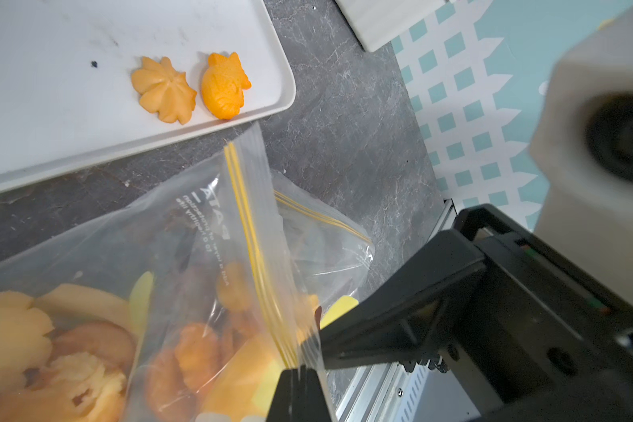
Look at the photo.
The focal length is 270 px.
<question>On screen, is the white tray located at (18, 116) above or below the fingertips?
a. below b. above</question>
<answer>b.</answer>
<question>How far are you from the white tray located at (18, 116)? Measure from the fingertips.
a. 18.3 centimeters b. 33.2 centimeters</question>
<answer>a.</answer>
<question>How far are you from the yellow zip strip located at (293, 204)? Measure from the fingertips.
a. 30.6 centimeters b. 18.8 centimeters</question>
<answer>b.</answer>
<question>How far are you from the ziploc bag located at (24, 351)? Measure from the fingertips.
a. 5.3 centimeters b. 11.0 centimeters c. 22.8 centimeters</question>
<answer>b.</answer>
